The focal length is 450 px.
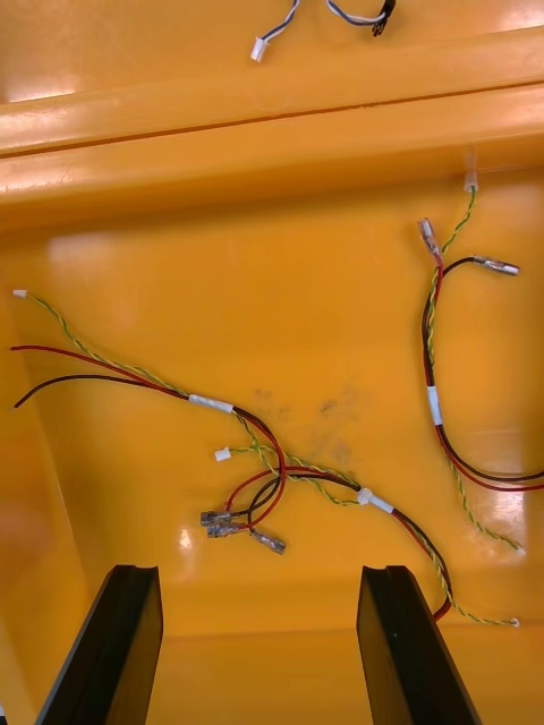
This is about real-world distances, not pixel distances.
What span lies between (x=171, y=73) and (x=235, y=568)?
0.27 meters

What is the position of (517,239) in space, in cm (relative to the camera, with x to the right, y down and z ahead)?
(12.2, -5.9, 21.2)

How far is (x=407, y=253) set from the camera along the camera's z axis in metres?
0.22

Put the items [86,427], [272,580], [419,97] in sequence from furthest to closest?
[272,580], [86,427], [419,97]

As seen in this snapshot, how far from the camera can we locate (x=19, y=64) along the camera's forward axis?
0.20 m

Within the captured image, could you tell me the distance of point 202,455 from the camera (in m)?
0.25

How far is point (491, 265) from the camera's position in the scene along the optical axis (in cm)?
21.4

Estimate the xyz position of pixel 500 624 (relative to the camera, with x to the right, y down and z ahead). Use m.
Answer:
(0.148, 0.163, 0.274)

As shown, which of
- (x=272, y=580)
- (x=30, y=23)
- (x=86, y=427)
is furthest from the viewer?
(x=272, y=580)

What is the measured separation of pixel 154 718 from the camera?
24.9cm

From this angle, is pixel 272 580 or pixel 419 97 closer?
pixel 419 97

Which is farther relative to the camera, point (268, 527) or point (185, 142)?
point (268, 527)

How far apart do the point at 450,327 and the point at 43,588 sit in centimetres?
26.0

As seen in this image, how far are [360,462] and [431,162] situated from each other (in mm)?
154

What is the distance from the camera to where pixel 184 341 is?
23.4 centimetres

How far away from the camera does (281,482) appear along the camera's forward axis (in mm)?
246

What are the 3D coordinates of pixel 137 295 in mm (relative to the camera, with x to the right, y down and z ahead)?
(-64, -34, 228)

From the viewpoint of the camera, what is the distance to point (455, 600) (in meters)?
0.27

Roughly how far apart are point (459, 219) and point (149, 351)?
16.7 cm

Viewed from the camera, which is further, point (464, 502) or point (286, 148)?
point (464, 502)

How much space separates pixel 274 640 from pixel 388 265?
24.0 cm

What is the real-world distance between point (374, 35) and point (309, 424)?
18.3 centimetres

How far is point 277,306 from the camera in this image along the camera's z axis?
227 millimetres
